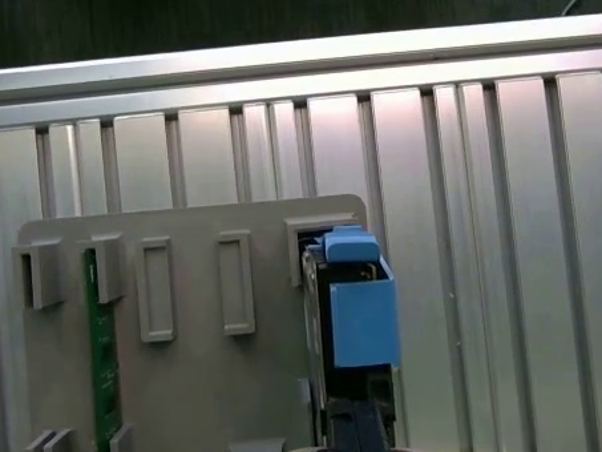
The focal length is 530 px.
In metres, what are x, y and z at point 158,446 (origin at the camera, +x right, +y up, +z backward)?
(-0.083, -0.128, -0.314)

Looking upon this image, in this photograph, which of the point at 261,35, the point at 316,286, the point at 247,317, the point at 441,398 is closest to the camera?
the point at 316,286

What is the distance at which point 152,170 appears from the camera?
0.32 meters

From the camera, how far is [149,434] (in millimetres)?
314

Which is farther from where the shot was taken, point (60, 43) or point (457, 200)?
point (60, 43)

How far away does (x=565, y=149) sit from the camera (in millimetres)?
325

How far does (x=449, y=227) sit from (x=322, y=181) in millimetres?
84

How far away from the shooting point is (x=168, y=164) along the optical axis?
32.2 centimetres

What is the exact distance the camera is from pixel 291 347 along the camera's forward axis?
315 mm

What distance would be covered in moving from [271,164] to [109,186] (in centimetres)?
10.0

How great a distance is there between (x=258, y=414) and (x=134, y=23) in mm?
1062

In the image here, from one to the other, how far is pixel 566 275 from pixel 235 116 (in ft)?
0.75

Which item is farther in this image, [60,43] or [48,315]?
[60,43]

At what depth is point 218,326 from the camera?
0.31 metres

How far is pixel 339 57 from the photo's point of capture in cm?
32.0

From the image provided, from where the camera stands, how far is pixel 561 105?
0.32 metres

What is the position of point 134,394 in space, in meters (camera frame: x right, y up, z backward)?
(-0.097, -0.098, -0.315)

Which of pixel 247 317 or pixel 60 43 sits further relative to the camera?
pixel 60 43

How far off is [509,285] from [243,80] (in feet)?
0.69

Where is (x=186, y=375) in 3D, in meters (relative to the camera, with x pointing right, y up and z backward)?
(-0.067, -0.087, -0.314)

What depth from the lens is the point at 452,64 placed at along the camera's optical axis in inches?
12.68

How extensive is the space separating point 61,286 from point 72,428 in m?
0.08

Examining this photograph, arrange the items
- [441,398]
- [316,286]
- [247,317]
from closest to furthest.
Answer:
[316,286] → [247,317] → [441,398]
